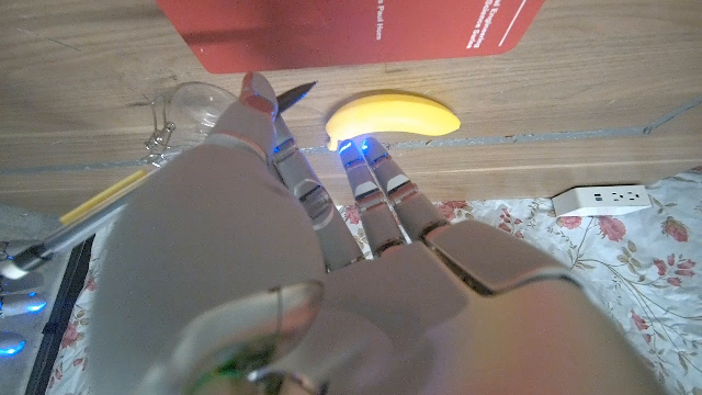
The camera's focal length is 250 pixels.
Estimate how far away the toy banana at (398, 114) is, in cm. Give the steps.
Physical size ≈ 13.7 cm
Edge pixels: (326, 123), (447, 108)
Size in pixels = √((447 − 326)² + (123 − 108)²) = 122 px
Depth = focal length × physical size ÷ size in pixels = 250 × 13.7 ÷ 122 = 28.1 cm
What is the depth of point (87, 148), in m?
0.364
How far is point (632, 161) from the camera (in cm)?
41.7
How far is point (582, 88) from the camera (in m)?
0.265
